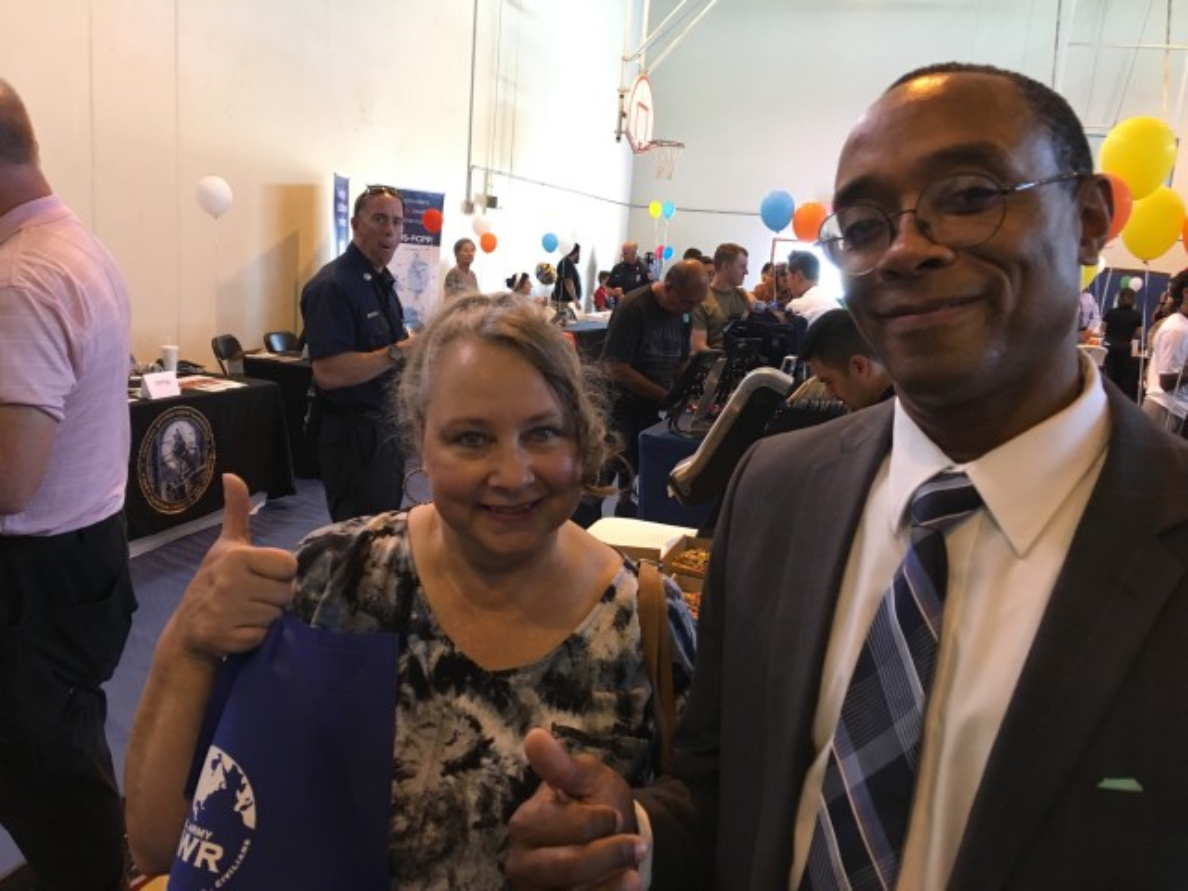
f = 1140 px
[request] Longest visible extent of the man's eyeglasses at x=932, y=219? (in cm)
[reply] 17.1
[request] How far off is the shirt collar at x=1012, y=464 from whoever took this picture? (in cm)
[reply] 71.8
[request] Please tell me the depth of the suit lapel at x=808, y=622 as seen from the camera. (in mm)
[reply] 771
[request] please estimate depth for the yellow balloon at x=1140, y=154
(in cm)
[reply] 357.6
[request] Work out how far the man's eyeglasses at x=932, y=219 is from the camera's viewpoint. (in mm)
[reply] 729
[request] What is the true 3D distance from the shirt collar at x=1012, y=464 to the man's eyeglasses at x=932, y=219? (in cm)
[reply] 16.4
